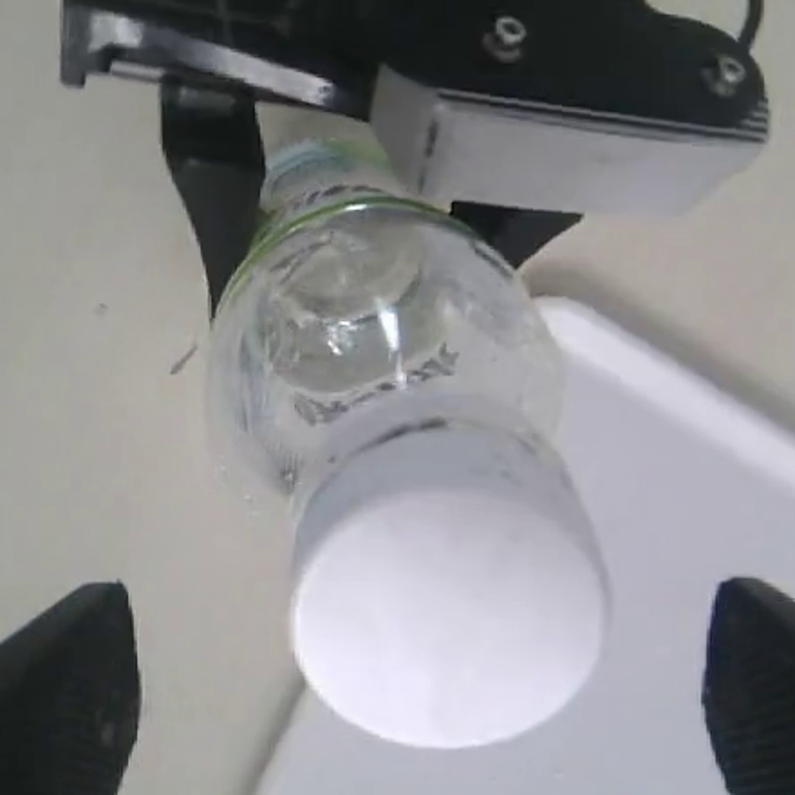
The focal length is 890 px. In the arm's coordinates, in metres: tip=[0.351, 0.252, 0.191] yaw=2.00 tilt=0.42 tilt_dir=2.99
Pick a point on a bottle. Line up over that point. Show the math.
Bottle: pixel (387, 362)
Spot straight below the gripper: (425, 649)
Gap right in the picture ≈ 0.002 m
Gap up in the picture ≈ 0.040 m
Picture right, in the arm's axes = (cos(yaw), sin(yaw)) = (cos(2.00), sin(2.00)) = (-0.416, 0.909)
Picture up, in the arm's axes = (-sin(yaw), cos(yaw)) = (-0.909, -0.416)
Move = gap right * picture right + gap up * picture up = 0.002 * (-0.416, 0.909) + 0.040 * (-0.909, -0.416) = (-0.037, -0.015) m
New position = tip + move = (0.351, 0.252) + (-0.037, -0.015) = (0.314, 0.237) m
Length of the move = sqrt((-0.037)^2 + (-0.015)^2) = 0.040 m
Lined up before the move (within 0.02 m)? 0.040 >= 0.02, so no
